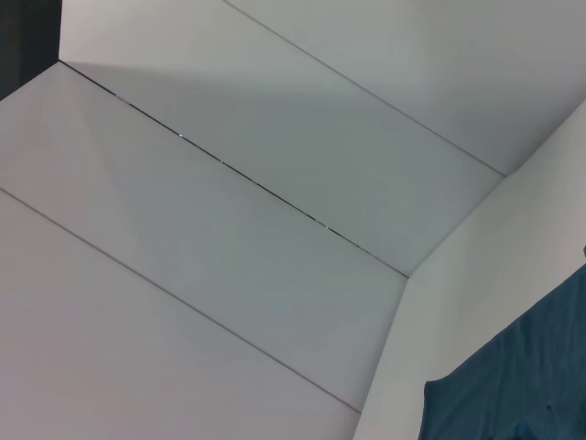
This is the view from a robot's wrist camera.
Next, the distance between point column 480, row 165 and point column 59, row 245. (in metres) Close to 0.906m.
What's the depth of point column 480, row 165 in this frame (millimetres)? Looks like 1227mm.
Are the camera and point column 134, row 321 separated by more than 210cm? no
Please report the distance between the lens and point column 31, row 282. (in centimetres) The depth is 107.3cm.
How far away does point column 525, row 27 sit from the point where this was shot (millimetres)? It's about 1022mm away.
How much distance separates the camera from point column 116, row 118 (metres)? Roughly 1.376m.
